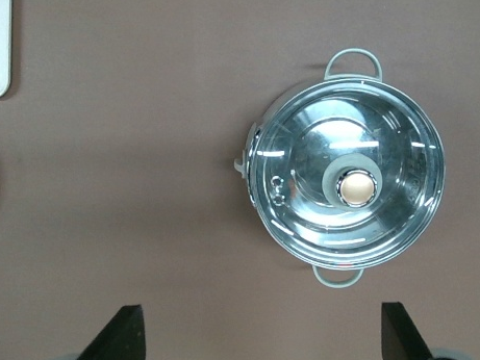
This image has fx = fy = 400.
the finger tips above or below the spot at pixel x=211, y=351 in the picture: Above
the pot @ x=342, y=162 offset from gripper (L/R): Right: 7 cm
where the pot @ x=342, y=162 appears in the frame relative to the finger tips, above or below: Above
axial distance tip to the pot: 31 cm
